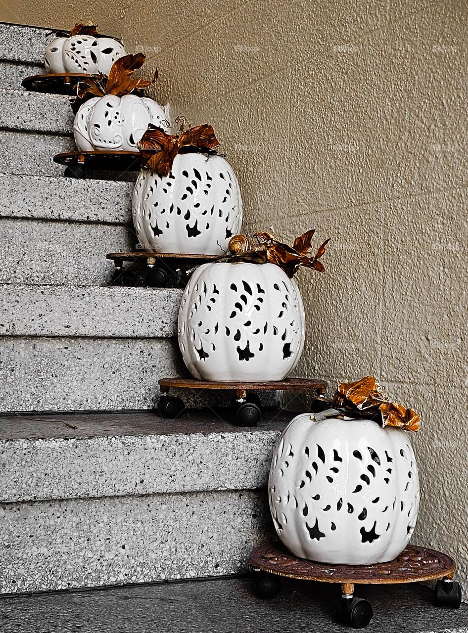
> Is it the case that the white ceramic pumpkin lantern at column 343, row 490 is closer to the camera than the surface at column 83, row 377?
yes
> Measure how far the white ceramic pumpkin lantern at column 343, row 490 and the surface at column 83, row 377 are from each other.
Around 60.5 cm, point to point.
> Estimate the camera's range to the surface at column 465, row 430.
The depth is 169.8 cm.
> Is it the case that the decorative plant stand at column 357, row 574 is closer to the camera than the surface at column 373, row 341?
yes
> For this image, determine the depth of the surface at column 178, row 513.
Maybe 180.5 cm.
